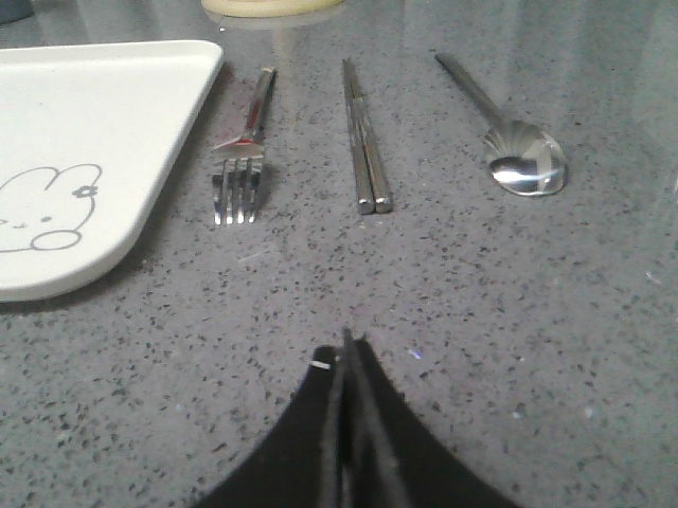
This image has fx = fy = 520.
Question: Is the fork at (242, 159) on the gripper's line, within 4 cm?
Answer: no

Question: What 3D move, in the hand's own frame, puts the fingertips on the chopsticks at (362, 139) in centimetres?
Answer: 1.0 cm right, then 2.5 cm up, then 17.8 cm forward

Question: Please report the left/right offset of the tray at (96, 118) from the gripper. I need it in centimetres.
Answer: 14.8 cm left

Question: Is the spoon at (509, 131) further left than the gripper is?
Answer: no

